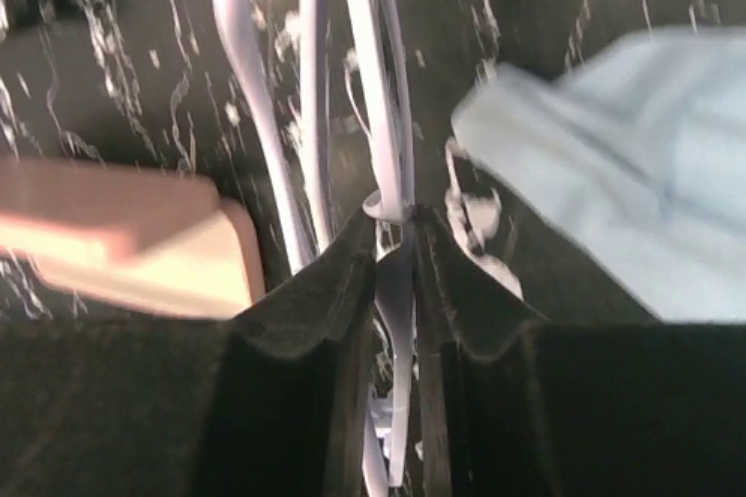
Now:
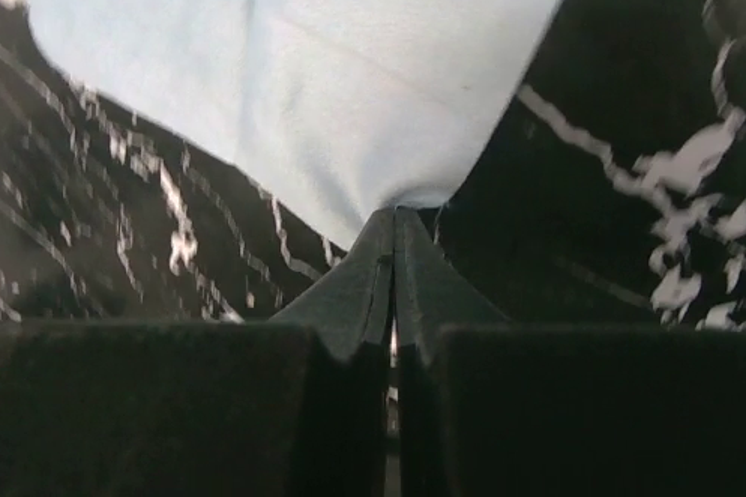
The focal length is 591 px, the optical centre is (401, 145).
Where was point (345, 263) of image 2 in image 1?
on the gripper
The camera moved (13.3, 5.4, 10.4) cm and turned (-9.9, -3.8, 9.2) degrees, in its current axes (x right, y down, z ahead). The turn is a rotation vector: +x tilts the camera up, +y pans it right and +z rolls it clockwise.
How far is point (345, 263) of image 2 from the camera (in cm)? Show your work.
Same point in image 1: it moves with the camera, so can't triangulate
Depth by eye ≈ 10.5 cm
